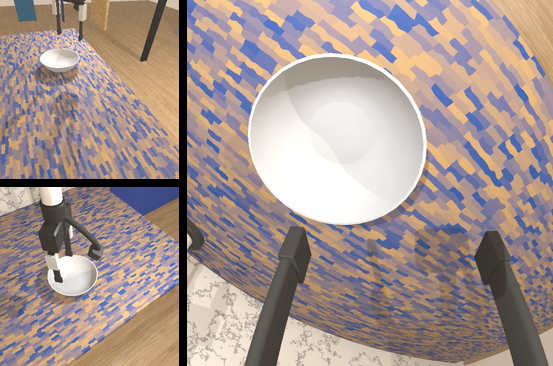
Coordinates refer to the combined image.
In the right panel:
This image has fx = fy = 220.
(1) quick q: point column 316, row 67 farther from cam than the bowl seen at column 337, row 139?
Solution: no
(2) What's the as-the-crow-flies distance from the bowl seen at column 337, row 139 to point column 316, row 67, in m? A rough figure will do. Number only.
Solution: 0.09
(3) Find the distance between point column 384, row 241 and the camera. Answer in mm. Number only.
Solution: 336
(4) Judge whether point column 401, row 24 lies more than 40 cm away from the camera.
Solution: no
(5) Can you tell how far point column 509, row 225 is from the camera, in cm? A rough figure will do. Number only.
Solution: 30
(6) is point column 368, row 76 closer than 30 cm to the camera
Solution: yes
